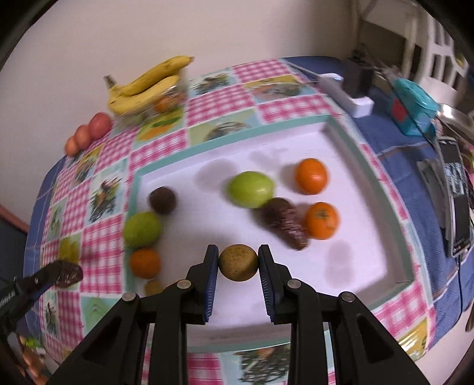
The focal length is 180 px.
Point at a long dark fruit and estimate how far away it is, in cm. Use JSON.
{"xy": [284, 227], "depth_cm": 15.9}
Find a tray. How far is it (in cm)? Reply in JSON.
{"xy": [296, 139], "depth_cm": 23.3}
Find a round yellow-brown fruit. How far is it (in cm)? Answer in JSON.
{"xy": [238, 261], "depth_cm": 11.2}
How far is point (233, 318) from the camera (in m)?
0.154
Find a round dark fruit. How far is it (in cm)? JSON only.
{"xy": [161, 200], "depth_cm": 20.2}
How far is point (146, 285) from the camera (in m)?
0.168
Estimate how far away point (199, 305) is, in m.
0.073
